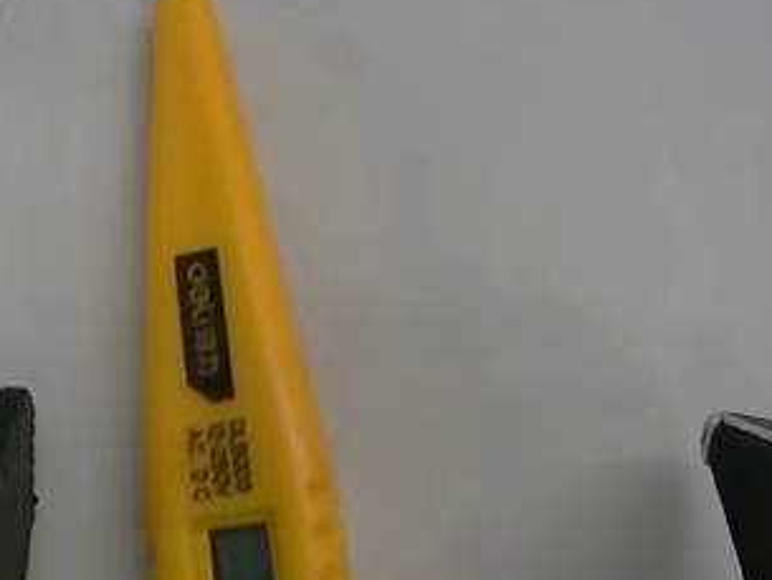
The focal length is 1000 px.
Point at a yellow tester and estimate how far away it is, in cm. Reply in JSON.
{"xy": [231, 563], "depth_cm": 9.3}
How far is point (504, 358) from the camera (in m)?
0.11
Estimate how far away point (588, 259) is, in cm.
11.2
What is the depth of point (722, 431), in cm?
10.0
